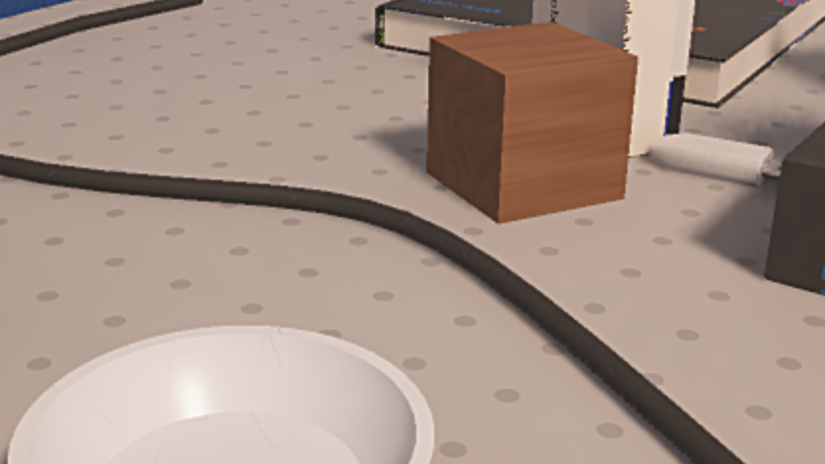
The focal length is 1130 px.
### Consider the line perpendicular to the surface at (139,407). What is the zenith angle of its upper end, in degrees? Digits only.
51

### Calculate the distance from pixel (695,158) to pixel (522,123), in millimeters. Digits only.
57

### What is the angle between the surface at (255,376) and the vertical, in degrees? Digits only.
38

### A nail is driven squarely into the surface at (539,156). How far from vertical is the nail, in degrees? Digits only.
90

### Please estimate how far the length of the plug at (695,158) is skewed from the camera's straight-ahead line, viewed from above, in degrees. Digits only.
62

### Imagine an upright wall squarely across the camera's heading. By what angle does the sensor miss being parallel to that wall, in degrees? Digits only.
25

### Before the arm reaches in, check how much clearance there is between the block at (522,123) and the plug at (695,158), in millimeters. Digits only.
19

